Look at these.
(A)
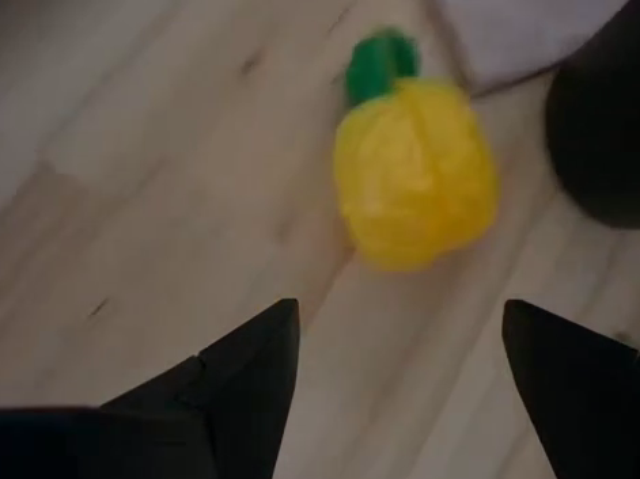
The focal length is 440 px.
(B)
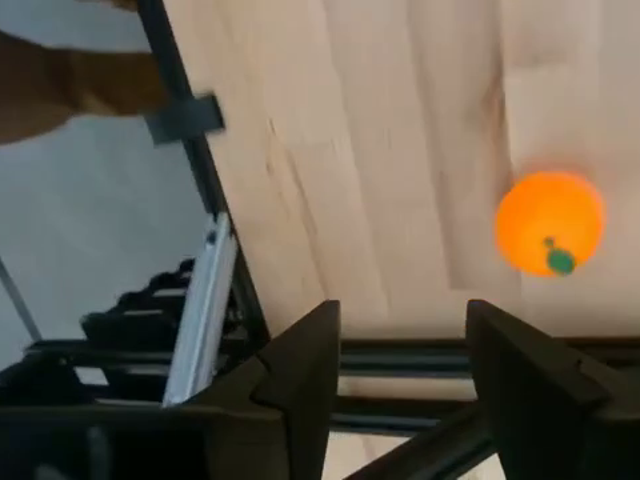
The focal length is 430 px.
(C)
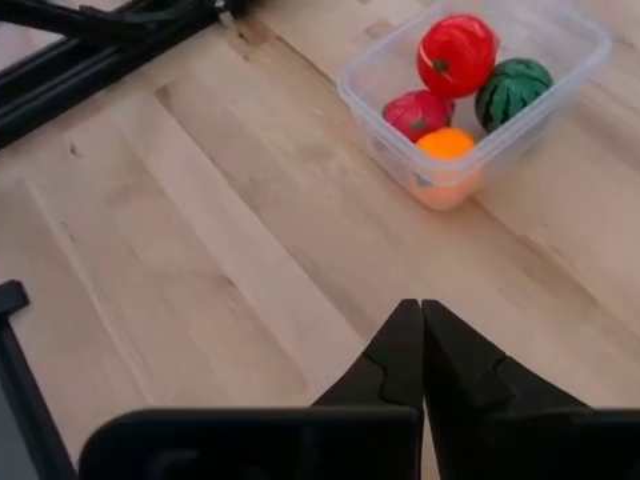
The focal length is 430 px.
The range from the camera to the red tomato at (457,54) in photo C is 12 inches.
